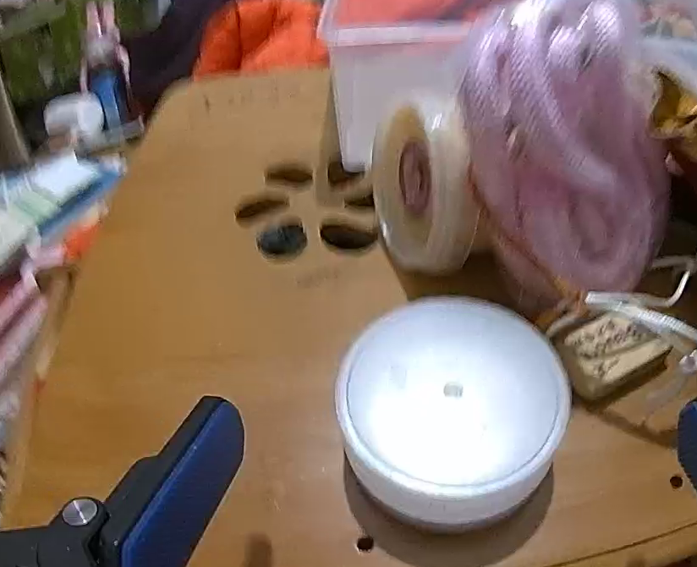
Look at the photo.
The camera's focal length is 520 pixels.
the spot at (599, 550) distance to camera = 4.7 inches.
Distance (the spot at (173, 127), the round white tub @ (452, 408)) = 10.3 inches.
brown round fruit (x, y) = Can't see any brown round fruit.
